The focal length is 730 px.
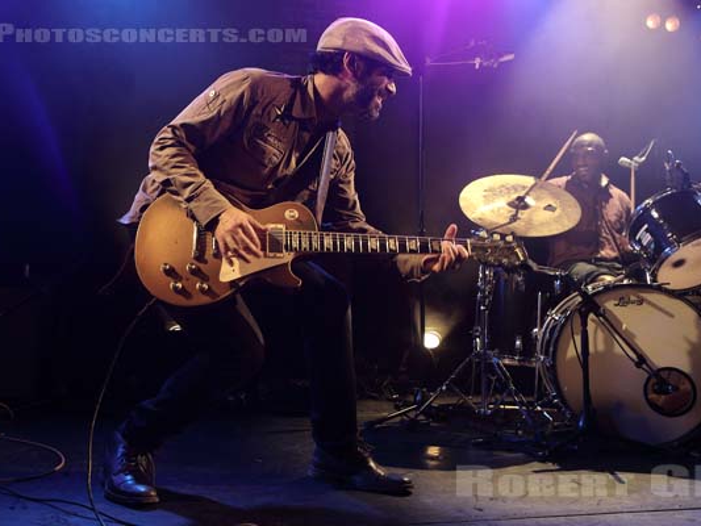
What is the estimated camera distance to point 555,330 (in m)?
4.56

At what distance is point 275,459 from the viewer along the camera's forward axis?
3899 millimetres

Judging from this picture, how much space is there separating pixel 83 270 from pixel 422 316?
9.73ft

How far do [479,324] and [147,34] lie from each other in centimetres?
383

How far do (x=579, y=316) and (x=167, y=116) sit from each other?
3993 mm

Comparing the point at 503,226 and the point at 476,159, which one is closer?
the point at 503,226

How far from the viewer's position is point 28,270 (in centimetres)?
566

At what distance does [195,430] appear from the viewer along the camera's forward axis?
15.3ft

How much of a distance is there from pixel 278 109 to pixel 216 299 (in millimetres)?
901

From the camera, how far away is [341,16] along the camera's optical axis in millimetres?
6662

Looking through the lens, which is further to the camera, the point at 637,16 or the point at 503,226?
the point at 637,16

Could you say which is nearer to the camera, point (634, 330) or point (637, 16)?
point (634, 330)

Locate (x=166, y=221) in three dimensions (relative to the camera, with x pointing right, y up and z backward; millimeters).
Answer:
(-751, 169, -2996)

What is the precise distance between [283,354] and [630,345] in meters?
2.95

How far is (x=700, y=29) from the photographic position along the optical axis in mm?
7310

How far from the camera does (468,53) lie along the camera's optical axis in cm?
664

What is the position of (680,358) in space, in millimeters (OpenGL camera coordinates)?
(2007, -580, -4415)

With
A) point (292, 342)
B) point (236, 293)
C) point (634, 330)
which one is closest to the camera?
point (236, 293)

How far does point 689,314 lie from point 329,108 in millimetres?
2633

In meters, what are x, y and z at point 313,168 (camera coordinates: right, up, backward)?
(-0.17, 0.44, -3.44)

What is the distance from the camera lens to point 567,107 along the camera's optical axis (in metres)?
7.26

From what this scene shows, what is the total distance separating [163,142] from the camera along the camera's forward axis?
3.00 metres

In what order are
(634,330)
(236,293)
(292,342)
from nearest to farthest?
(236,293) → (634,330) → (292,342)
